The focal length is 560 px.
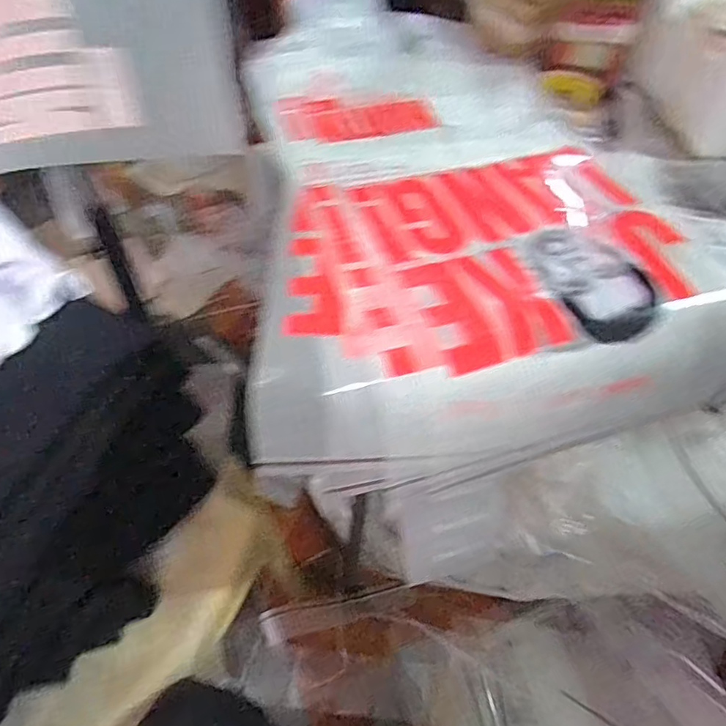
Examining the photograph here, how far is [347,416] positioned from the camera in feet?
1.45

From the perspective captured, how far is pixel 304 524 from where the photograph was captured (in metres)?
1.06

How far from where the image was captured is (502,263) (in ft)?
1.69

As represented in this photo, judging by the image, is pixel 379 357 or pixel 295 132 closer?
pixel 379 357

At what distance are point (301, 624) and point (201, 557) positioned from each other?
0.44m

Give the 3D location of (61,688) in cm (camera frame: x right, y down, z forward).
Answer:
(-30.7, 33.2, 56.3)

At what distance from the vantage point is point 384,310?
18.53 inches

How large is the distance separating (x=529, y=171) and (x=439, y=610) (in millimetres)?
783

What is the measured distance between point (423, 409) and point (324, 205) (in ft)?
0.78

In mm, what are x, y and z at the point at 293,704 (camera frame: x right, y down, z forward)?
(-116, 567, 914)

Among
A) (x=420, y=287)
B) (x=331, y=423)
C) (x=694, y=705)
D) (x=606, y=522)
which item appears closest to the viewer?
(x=331, y=423)

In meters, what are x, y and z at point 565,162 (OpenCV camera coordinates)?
(0.219, -0.217, 0.619)

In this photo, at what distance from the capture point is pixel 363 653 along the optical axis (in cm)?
97.6

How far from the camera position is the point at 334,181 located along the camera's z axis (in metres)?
0.59

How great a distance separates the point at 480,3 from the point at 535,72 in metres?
0.14

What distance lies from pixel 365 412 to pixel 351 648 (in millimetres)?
712

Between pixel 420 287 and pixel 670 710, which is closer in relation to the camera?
pixel 420 287

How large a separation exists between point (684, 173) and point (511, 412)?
33.5 centimetres

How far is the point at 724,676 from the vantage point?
3.009 ft

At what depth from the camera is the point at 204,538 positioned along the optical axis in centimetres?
64.0

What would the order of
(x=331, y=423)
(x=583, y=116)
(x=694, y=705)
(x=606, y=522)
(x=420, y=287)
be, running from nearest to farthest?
(x=331, y=423)
(x=420, y=287)
(x=606, y=522)
(x=583, y=116)
(x=694, y=705)

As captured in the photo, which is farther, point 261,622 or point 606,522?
point 261,622

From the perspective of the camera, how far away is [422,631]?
1.00m
